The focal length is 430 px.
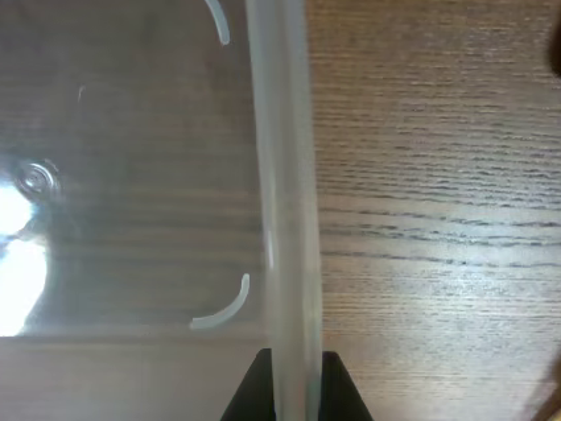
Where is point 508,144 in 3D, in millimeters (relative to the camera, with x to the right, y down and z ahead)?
(82, -24, 151)

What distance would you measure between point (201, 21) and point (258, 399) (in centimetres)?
11.2

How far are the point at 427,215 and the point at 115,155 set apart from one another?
0.120 meters

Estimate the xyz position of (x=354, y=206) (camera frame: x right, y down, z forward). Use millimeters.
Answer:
(29, -2, 165)

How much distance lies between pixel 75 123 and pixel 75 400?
6.17 inches

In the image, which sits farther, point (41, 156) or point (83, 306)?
point (83, 306)

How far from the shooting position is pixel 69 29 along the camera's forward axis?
0.448ft

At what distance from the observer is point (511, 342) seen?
0.199 m

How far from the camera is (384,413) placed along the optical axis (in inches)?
8.98

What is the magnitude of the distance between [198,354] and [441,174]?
0.138 m

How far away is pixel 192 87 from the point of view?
14.4cm

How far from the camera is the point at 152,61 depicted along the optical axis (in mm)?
141

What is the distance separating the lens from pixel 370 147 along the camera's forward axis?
153mm

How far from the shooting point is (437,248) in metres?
0.174

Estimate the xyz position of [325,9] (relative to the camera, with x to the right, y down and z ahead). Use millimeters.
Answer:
(14, -62, 131)

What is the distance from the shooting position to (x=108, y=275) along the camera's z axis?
0.184 meters

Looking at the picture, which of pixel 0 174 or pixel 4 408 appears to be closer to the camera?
pixel 0 174

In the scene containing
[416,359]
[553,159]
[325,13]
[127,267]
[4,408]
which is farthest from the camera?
[4,408]

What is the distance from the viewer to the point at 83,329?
201 millimetres

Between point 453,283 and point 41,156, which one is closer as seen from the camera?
point 41,156

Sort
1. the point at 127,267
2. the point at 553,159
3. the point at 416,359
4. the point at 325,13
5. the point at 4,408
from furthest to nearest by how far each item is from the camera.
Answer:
1. the point at 4,408
2. the point at 416,359
3. the point at 127,267
4. the point at 553,159
5. the point at 325,13

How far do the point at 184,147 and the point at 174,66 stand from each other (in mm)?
28
